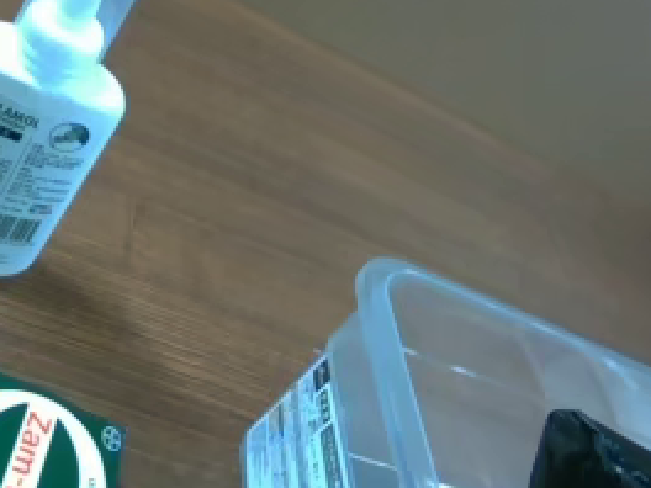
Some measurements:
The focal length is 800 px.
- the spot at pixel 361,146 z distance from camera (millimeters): 573
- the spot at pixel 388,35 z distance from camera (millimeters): 661
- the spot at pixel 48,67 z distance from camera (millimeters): 236
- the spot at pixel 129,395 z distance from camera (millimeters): 305
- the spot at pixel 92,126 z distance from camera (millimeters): 255
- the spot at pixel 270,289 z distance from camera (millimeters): 403
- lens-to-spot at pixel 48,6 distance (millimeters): 232
